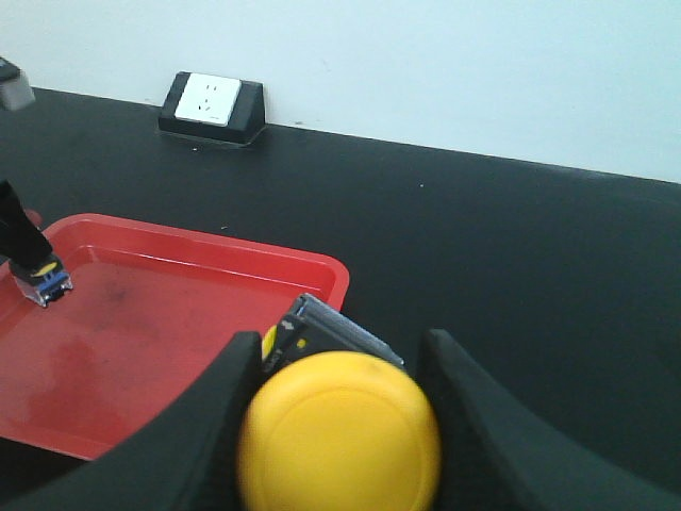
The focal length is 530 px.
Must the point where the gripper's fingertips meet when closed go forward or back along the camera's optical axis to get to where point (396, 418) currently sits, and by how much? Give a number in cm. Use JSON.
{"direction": "back", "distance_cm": 3.5}

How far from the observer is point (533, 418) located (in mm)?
83

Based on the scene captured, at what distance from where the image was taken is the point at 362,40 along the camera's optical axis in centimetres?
77.7

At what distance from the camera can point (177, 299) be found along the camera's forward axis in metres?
0.53

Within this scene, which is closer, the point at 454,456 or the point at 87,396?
the point at 454,456

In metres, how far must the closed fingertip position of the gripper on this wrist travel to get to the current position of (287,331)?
0.03

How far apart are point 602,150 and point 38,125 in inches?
34.02

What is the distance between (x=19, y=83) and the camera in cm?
36.1

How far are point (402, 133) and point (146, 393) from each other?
22.30 inches

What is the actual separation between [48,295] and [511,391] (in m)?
0.41

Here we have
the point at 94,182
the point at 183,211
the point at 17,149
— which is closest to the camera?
the point at 183,211

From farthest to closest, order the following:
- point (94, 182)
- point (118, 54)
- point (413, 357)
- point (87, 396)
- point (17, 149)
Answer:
point (118, 54) > point (17, 149) > point (94, 182) > point (413, 357) > point (87, 396)

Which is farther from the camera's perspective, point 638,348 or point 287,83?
point 287,83

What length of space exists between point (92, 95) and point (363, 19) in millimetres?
511

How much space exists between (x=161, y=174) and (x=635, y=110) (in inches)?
26.24

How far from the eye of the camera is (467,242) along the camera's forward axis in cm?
63.8

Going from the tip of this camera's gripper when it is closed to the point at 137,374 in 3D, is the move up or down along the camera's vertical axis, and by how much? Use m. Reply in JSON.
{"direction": "down", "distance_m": 0.085}

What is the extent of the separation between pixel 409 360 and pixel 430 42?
482 millimetres

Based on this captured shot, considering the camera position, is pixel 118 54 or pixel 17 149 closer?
pixel 17 149

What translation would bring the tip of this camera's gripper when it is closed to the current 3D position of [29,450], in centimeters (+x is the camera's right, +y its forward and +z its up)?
(-23.0, 27.2, -12.6)

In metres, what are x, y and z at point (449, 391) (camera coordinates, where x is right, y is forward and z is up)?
(0.019, 0.094, -0.027)

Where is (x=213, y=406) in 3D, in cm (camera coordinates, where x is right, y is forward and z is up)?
(-1.9, 8.1, -2.5)

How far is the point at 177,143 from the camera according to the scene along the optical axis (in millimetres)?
812

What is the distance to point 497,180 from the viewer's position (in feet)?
2.51

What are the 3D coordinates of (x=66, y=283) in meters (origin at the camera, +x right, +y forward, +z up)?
(-0.239, 0.464, -0.039)

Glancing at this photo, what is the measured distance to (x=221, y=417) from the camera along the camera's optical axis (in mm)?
77

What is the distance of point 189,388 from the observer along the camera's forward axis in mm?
89
